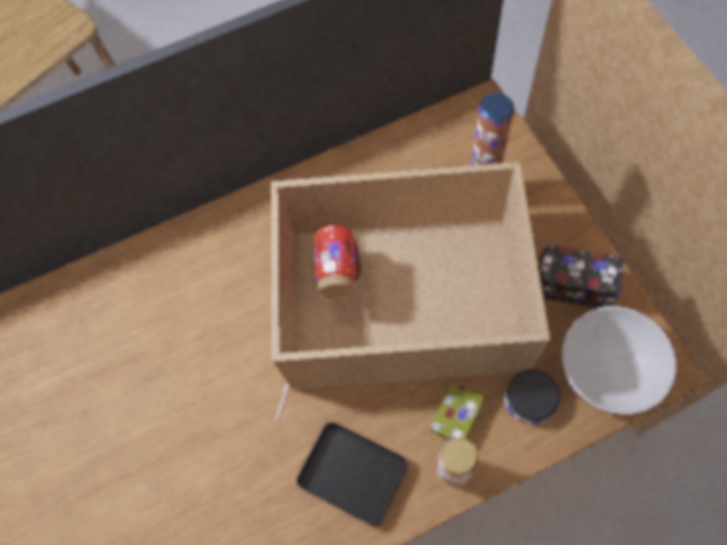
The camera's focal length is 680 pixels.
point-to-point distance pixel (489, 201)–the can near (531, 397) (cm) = 34.4
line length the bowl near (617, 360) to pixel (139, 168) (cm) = 86.5
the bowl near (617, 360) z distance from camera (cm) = 111.0
